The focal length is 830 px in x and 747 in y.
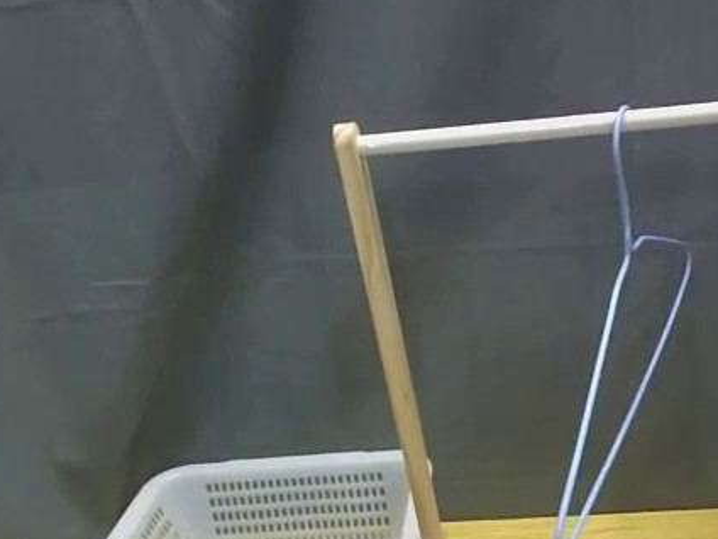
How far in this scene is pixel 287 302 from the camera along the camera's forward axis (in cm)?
76.4

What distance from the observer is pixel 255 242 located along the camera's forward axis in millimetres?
746

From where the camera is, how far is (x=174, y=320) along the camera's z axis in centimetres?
76.3

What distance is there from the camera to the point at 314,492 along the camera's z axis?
2.600 ft

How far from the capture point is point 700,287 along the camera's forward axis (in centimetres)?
68.9

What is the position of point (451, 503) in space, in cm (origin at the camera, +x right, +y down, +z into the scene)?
(8.7, 24.3, 75.8)

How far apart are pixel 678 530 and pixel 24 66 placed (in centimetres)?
69.8

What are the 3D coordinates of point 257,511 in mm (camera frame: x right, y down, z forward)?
(-96, 260, 809)

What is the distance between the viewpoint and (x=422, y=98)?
0.676 meters

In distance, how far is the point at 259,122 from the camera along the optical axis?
0.709 metres

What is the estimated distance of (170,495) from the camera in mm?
801

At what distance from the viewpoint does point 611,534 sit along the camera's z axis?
2.451ft

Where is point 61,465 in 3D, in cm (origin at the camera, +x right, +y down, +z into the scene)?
(-26.5, 19.9, 79.2)
